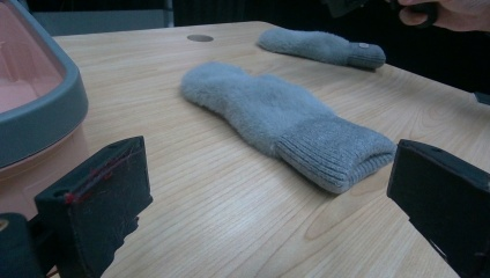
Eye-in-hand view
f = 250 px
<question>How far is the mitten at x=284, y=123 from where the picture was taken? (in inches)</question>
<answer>8.7</answer>
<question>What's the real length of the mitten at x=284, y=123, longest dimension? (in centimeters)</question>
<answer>20.6</answer>
